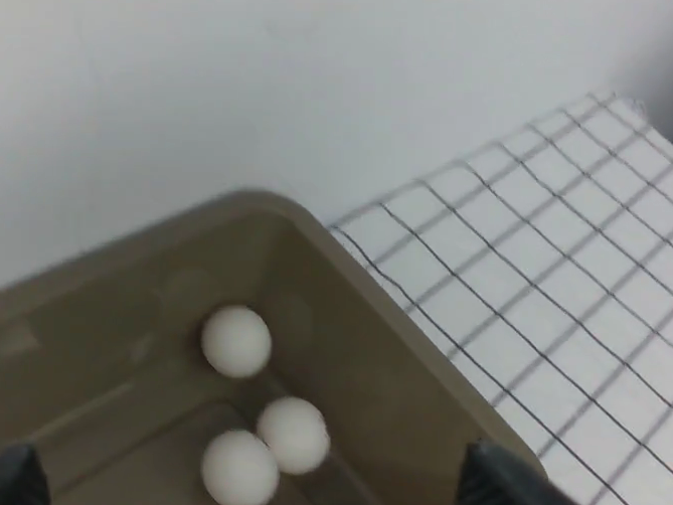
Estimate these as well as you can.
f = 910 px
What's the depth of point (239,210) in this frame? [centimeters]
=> 50.2 cm
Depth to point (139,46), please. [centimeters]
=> 36.3 cm
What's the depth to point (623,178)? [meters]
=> 0.861 m
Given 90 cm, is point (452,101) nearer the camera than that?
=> yes
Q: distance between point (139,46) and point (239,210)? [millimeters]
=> 153 mm
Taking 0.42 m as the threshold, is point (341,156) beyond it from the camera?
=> yes
